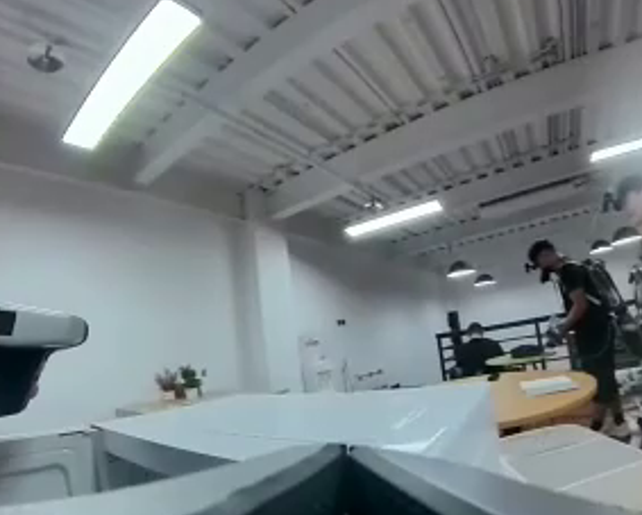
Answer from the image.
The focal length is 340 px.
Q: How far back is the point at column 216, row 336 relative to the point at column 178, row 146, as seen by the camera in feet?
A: 2.6 ft.
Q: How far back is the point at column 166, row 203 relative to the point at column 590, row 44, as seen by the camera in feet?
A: 3.7 ft.
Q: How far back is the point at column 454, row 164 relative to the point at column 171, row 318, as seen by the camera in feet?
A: 2.4 ft.
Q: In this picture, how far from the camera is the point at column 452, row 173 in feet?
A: 12.2 ft.
